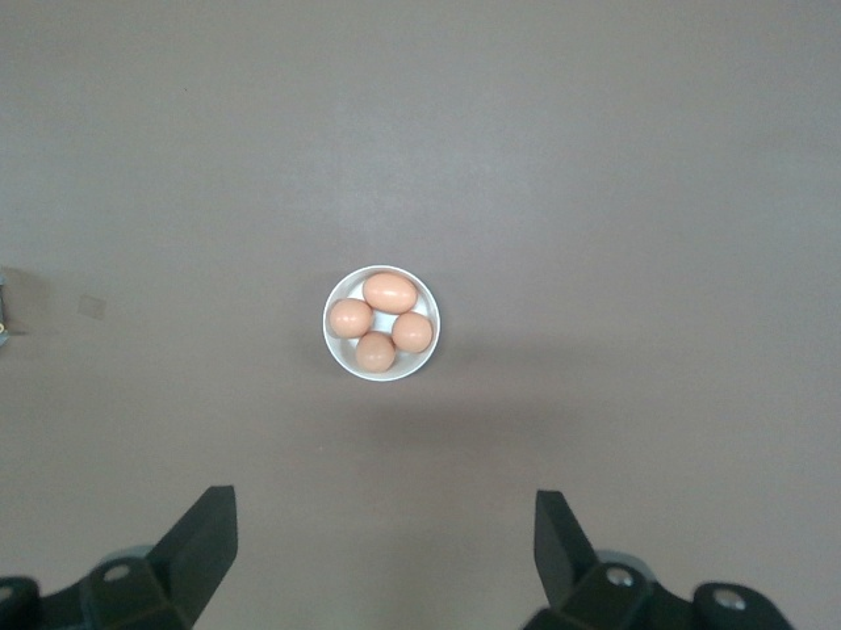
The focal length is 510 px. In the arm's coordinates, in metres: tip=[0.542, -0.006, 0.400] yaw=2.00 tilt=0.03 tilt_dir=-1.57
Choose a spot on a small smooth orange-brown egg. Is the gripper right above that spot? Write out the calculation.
Small smooth orange-brown egg: pixel (413, 328)
Where the gripper would land: (419, 339)
Error right in the image ≈ -0.006 m
Error up in the image ≈ 0.011 m
Image right, in the arm's axes = (cos(yaw), sin(yaw)) = (cos(2.00), sin(2.00)) = (-0.416, 0.909)
Image up, in the arm's axes = (-sin(yaw), cos(yaw)) = (-0.909, -0.416)
Move = error right × image right + error up × image up = -0.006 × (-0.416, 0.909) + 0.011 × (-0.909, -0.416) = (-0.008, -0.010) m
Target = tip + move = (0.542, -0.006) + (-0.008, -0.010) = (0.534, -0.016) m
Length of the move = √((-0.008)² + (-0.010)²) = 0.013 m
Lined up (within 0.02 m)? 0.013 < 0.02, so yes
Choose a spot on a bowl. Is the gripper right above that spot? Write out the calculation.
Bowl: pixel (408, 364)
Where the gripper would land: (419, 339)
Error right in the image ≈ -0.012 m
Error up in the image ≈ -0.027 m
Image right, in the arm's axes = (cos(yaw), sin(yaw)) = (cos(2.00), sin(2.00)) = (-0.416, 0.909)
Image up, in the arm's axes = (-sin(yaw), cos(yaw)) = (-0.909, -0.416)
Move = error right × image right + error up × image up = -0.012 × (-0.416, 0.909) + (-0.027) × (-0.909, -0.416) = (0.030, 0.000) m
Target = tip + move = (0.542, -0.006) + (0.030, 0.000) = (0.572, -0.006) m
Length of the move = √(0.030² + 0.000²) = 0.030 m
Lined up (within 0.02 m)? 0.030 ≥ 0.02, so no
